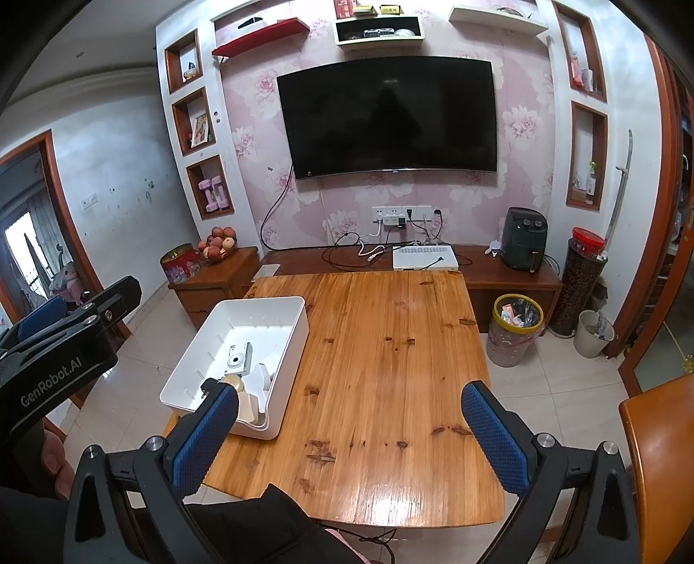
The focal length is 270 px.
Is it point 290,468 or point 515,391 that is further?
point 515,391

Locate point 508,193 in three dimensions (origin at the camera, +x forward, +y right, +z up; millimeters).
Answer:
(1241, 893, 647)

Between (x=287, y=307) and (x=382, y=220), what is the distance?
1.047m

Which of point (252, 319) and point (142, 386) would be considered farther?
point (142, 386)

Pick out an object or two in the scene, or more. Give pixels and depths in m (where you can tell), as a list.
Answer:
- yellow-rimmed bin (516, 321)
- wooden table (391, 347): 0.567 m
- orange chair (659, 456)
- white bin (278, 308): 0.628 m

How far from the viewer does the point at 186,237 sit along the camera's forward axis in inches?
103.55

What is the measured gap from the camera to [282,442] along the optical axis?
420 millimetres

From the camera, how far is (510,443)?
0.069 metres

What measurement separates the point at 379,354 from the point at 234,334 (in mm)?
383

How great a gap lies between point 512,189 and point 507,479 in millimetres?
1617

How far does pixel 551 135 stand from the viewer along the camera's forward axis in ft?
3.081

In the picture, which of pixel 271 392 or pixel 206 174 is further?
pixel 206 174

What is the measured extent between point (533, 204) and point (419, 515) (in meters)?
1.637

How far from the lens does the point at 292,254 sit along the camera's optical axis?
1677 millimetres

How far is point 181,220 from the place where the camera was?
99.42 inches

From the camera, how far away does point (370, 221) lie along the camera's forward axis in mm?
1523

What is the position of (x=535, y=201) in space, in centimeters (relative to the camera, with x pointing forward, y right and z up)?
(122.3, 108.8, 62.2)

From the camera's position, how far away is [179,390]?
46.6 centimetres
